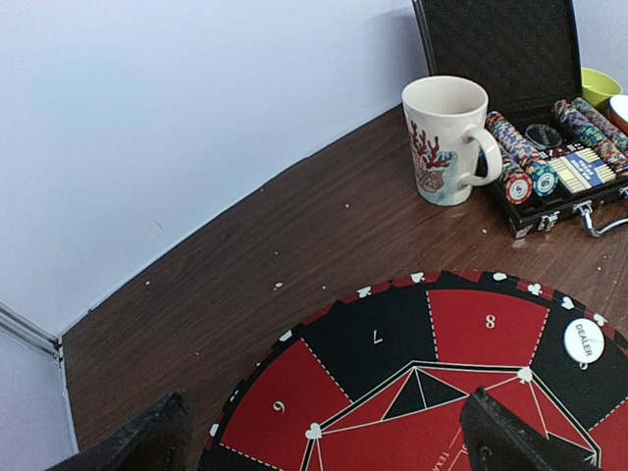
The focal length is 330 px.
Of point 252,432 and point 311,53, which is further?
point 311,53

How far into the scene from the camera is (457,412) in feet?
0.825

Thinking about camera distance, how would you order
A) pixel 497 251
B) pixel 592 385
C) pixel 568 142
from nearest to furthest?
pixel 592 385 < pixel 497 251 < pixel 568 142

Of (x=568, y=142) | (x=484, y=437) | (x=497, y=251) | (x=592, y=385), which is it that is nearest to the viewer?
(x=484, y=437)

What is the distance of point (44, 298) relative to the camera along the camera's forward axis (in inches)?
15.46

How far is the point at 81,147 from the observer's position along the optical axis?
32.9 centimetres

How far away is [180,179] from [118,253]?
15.1 centimetres

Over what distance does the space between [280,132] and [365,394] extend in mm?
382

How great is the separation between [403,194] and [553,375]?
284mm

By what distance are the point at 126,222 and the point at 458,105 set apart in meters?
0.467

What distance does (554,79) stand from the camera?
1.367ft

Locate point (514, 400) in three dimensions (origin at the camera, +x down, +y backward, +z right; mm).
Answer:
(140, -241, 172)

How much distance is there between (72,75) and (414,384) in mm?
493

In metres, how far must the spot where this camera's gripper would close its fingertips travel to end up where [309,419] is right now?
0.217

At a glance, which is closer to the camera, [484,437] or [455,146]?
[484,437]

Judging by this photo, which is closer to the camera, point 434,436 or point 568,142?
point 434,436

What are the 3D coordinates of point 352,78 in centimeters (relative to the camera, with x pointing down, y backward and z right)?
(-27.1, -49.1, 4.7)

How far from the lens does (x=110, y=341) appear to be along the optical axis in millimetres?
389

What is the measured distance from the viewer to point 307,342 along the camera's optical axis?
32.9 centimetres

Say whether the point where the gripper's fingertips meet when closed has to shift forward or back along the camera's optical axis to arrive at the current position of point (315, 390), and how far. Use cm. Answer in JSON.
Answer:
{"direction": "forward", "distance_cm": 20.3}

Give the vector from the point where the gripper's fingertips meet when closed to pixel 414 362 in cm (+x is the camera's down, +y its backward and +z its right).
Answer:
(5.8, -19.7, 8.5)

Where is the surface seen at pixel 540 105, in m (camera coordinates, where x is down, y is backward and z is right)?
(-0.228, -0.426, 0.352)

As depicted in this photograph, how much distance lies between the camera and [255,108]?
1.436 ft

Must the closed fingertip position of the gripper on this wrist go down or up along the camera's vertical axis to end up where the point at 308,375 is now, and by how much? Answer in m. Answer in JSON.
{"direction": "down", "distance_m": 0.075}

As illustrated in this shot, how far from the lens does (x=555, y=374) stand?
0.794 ft

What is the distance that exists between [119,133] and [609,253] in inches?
24.61

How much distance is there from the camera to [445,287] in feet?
1.076
